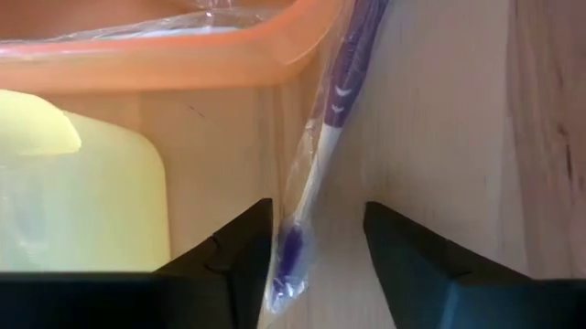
1. How far away is the orange bin seen at [183, 64] from the hand's fingertips?
A) 3.7 cm B) 7.2 cm
B
2. To aim at the toothbrush seen at [317, 174], where should the TCP go, across and up or down, in cm?
0.3 cm to the left, then 1.9 cm up.
